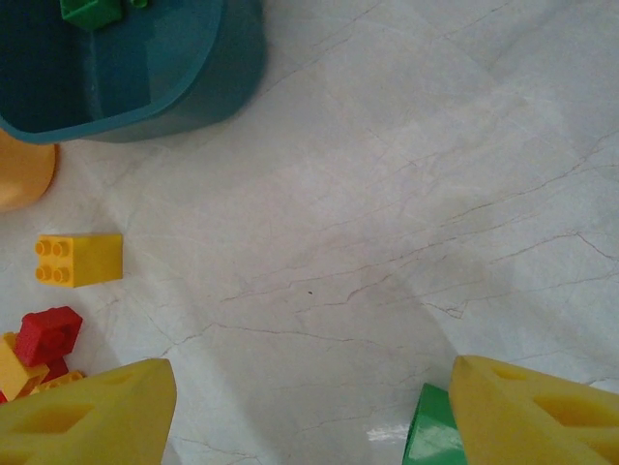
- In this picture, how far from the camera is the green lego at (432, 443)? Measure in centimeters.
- The depth is 16.3 cm.
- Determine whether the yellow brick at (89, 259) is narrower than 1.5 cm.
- No
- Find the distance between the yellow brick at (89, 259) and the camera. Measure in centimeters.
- Looks like 24.2 cm.
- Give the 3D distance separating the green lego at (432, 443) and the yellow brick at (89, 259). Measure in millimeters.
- I'd say 222 mm.
